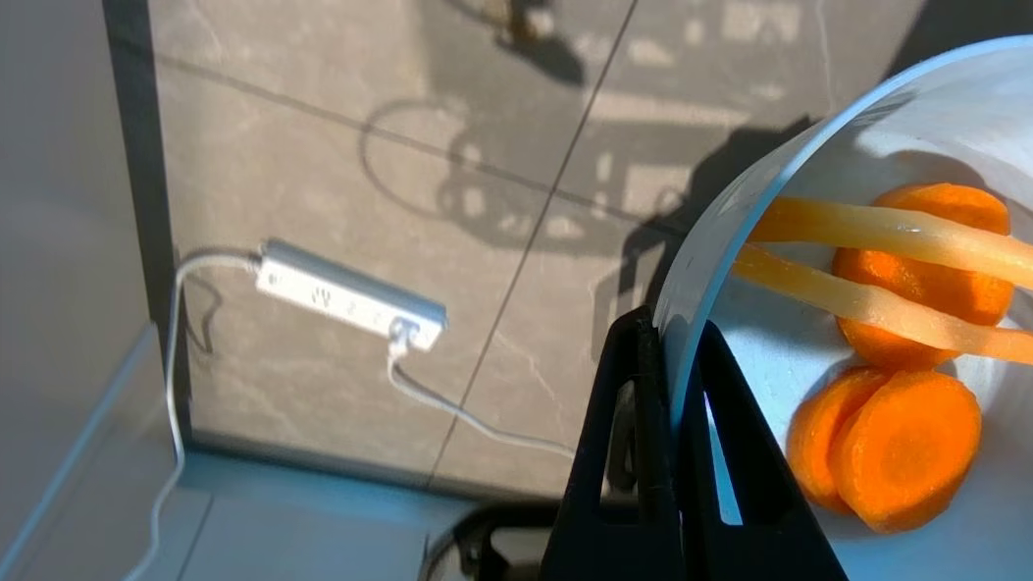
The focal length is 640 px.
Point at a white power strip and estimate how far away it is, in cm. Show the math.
Location: (304, 281)
Edges: (341, 320), (360, 272)
Size in the image = √((360 - 341)² + (320 - 272)²) = 52 px
Real size ≈ 6.7 cm
Distance from the camera = focal length × real size / size in the image = 640 × 6.7 / 52 = 82.5 cm
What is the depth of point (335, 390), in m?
0.950
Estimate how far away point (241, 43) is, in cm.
55.9
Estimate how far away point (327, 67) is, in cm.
58.0
